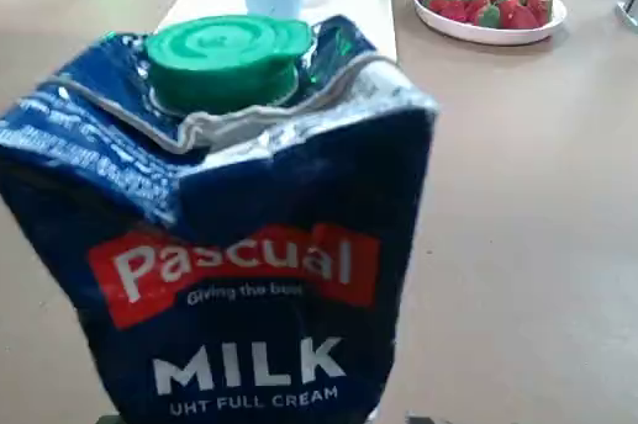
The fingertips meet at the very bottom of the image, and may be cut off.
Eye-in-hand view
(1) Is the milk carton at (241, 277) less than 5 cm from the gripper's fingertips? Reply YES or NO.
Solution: NO
